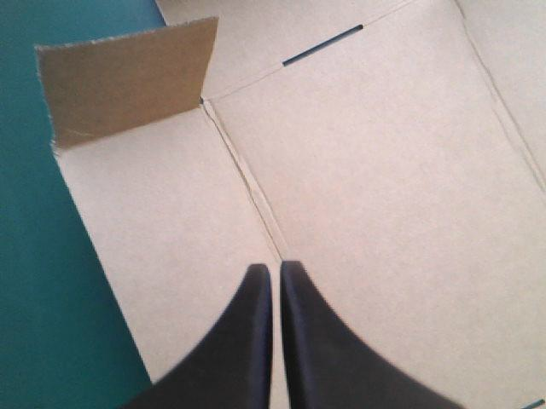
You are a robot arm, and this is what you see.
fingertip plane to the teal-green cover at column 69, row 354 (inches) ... 4.9
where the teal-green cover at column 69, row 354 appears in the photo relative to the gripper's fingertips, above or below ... below
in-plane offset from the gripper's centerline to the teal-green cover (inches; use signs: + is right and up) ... -5.2, -5.3
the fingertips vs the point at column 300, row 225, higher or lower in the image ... lower
